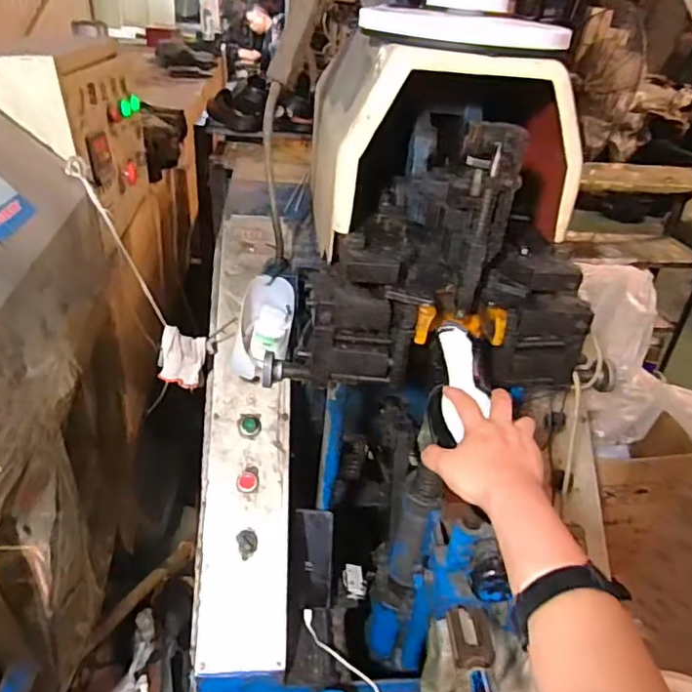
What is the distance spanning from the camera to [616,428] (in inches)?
50.19

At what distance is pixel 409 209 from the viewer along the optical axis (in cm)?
82.6

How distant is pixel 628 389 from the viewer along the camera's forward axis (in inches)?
50.31

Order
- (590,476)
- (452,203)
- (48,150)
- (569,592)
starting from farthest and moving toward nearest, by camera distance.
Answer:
(590,476) > (48,150) > (452,203) > (569,592)

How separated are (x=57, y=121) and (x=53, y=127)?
1.0 centimetres

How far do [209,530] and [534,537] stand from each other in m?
0.560

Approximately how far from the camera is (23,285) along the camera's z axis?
2.019ft

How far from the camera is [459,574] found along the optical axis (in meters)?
0.654

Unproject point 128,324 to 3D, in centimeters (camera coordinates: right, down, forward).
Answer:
(-38.6, -3.8, 104.1)

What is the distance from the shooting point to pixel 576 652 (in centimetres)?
37.1

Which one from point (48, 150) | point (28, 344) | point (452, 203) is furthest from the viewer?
point (48, 150)

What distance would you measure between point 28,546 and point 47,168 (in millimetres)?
479

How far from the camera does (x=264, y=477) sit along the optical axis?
2.974 ft

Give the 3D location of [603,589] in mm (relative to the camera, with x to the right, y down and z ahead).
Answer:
(183, 172, 408)

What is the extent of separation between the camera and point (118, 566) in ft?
4.039

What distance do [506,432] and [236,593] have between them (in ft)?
1.662

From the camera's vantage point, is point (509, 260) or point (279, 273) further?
point (279, 273)

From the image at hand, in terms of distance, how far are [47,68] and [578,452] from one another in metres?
0.984

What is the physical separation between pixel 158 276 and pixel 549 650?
47.89 inches

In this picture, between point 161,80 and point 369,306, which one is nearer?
point 369,306

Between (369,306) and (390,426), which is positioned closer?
(369,306)

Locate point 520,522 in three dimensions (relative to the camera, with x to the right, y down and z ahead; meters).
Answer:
(0.143, 0.145, 0.474)

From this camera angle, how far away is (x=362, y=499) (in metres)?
1.156
